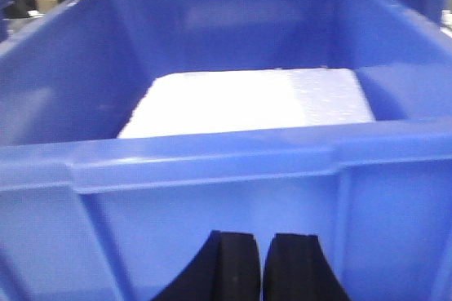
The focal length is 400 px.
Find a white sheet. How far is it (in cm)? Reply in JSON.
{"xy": [252, 99], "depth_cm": 43.3}
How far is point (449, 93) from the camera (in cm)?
26.3
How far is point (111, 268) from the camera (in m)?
0.232
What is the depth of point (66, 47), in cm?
38.8
